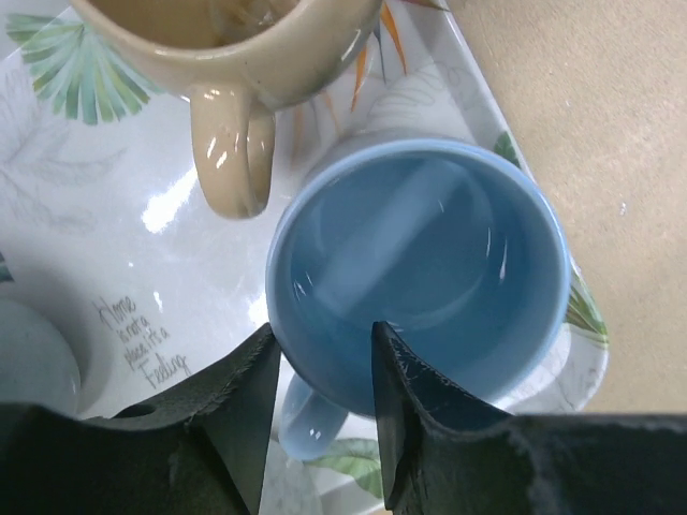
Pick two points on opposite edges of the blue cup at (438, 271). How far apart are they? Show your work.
Physical size ≈ 8.8 cm
Edges: (266, 291), (569, 256)
Apparent size = sqrt((569 - 266)^2 + (291 - 256)^2) = 305 px
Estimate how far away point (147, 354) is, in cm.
22.8
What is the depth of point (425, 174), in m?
0.175
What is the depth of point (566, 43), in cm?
18.6
